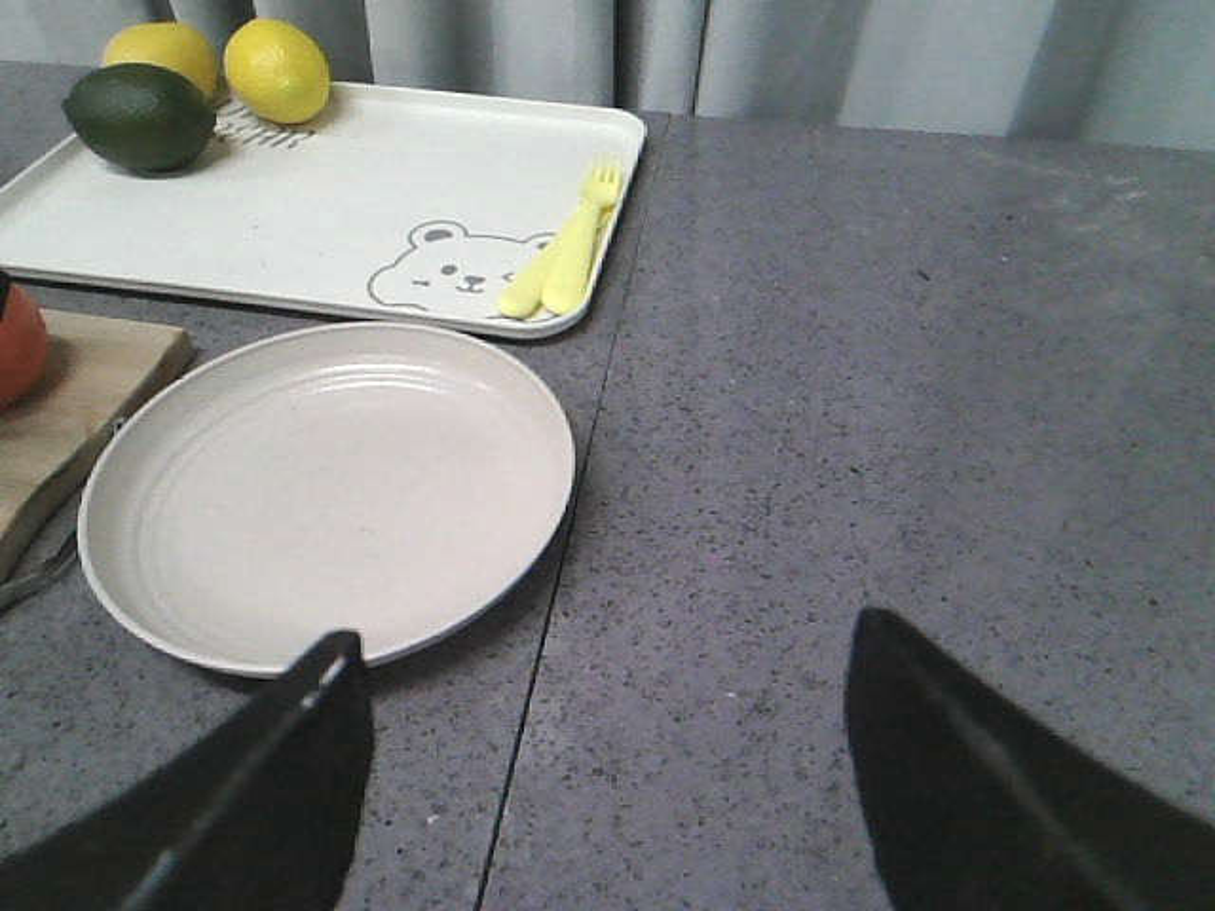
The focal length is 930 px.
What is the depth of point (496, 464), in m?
0.42
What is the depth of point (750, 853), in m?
0.30
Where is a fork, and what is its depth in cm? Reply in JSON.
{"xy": [562, 293], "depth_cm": 51.0}
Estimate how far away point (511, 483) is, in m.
0.41
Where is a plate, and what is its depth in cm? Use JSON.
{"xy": [352, 475], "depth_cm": 42.2}
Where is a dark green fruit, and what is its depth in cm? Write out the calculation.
Pixel: (141, 114)
Opposite edges: (115, 162), (162, 67)
Span in the image = √((162 − 115)² + (162 − 67)²) = 106 px
True span ≈ 6.6 cm
Distance from the camera = focal length × true span ÷ span in the image = 930 × 6.6 ÷ 106 = 57.9 cm
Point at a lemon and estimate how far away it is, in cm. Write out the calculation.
Pixel: (276, 67)
Opposite edges: (246, 103), (310, 38)
Span in the image = √((310 − 246)² + (103 − 38)²) = 91 px
True span ≈ 6.2 cm
Distance from the camera = focal length × true span ÷ span in the image = 930 × 6.2 ÷ 91 = 63.4 cm
